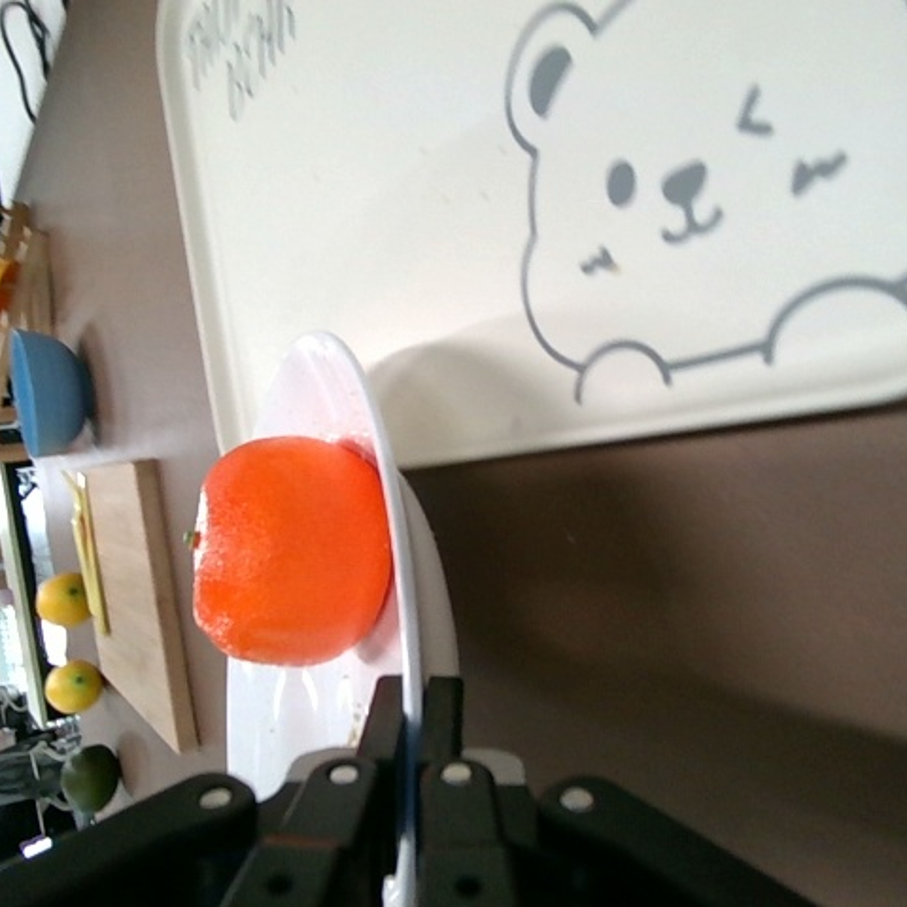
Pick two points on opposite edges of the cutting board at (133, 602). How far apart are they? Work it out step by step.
Actual span ≈ 22.8 cm
Edges: (112, 466), (152, 725)
Span in the image = √((152 - 112)² + (725 - 466)²) = 262 px
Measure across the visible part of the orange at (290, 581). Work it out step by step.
Actual span ≈ 6.7 cm
Edges: (290, 437), (290, 664)
Span in the image = 664 - 437 = 227 px
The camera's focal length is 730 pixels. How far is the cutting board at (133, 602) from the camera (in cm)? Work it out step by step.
Distance from the camera = focal length · actual span / span in the image = 730 · 22.8 / 262 = 63.5 cm
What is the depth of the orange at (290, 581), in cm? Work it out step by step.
Distance from the camera = focal length · actual span / span in the image = 730 · 6.7 / 227 = 21.5 cm
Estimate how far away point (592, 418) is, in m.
0.194
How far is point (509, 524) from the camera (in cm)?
23.1
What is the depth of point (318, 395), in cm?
24.8
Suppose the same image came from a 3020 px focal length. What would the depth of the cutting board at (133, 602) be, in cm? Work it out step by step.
Distance from the camera = focal length · actual span / span in the image = 3020 · 22.8 / 262 = 262.8 cm
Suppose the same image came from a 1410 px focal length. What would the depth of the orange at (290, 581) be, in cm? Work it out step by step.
Distance from the camera = focal length · actual span / span in the image = 1410 · 6.7 / 227 = 41.6 cm
